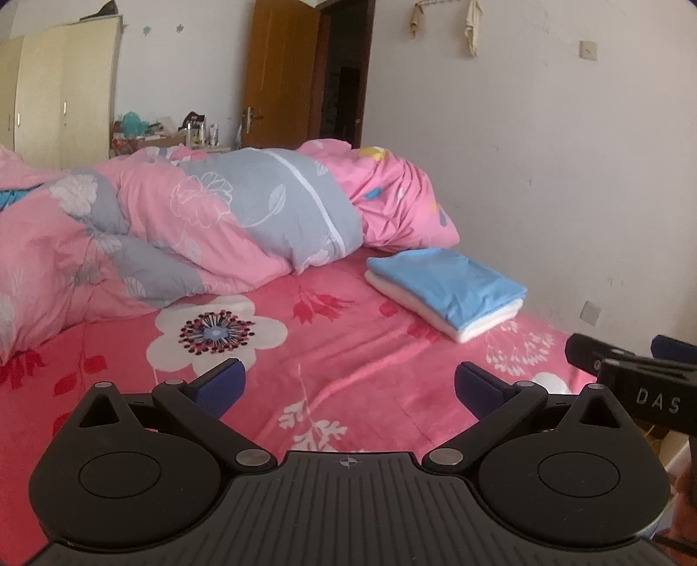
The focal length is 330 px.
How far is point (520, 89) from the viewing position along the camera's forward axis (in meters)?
1.051

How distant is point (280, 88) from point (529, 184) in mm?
1902

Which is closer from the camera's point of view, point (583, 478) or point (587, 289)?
point (583, 478)

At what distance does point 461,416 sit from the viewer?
0.382 m

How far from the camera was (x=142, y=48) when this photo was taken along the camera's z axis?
4.658 feet

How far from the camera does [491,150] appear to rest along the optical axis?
1271mm

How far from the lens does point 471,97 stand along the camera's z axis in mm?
1262

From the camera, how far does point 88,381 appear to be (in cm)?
35.1

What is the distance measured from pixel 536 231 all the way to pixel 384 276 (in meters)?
0.916

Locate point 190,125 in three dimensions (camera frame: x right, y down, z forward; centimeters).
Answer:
(-111.5, -110.7, 185.3)

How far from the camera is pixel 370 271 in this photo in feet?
2.361

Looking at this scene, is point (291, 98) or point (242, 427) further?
point (291, 98)

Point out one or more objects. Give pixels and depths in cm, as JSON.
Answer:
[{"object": "heaped quilt", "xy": [196, 227], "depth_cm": 51.2}, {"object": "bed", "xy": [349, 375], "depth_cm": 44.7}]

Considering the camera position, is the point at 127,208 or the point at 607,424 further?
the point at 127,208

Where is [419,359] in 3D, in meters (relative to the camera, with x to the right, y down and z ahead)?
(0.110, 0.119, 0.494)

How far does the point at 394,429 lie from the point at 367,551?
355 millimetres

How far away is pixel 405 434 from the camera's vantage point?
1.170 feet

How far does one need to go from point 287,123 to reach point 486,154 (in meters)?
1.615
